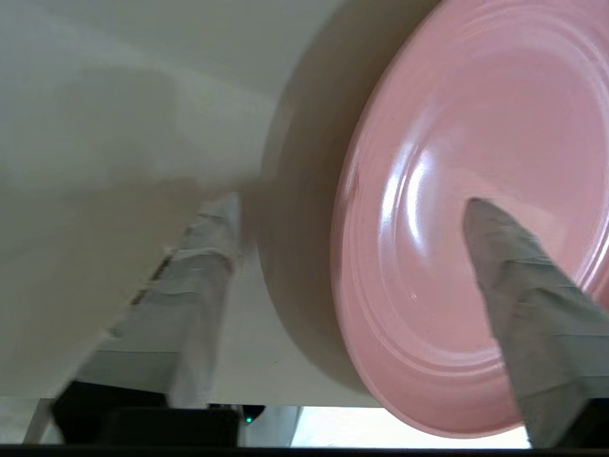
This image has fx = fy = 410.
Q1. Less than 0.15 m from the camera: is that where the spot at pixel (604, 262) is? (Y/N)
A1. N.

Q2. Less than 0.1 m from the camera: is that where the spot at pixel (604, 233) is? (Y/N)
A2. N.

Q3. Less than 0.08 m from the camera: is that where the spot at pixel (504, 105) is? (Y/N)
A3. N.

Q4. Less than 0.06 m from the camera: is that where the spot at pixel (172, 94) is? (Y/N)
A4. N.

